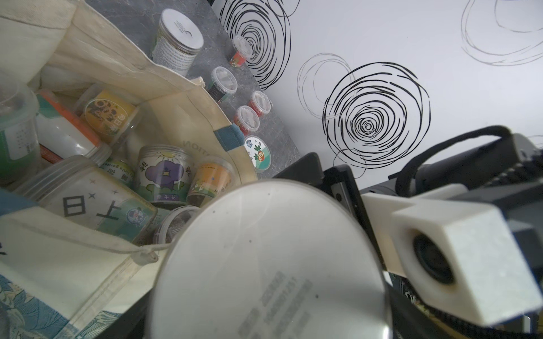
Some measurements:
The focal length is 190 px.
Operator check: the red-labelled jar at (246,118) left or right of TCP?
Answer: Left
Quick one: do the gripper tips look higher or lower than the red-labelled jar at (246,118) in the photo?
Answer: Lower
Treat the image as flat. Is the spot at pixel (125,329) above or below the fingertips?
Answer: Below
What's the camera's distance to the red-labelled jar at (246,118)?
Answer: About 49 centimeters
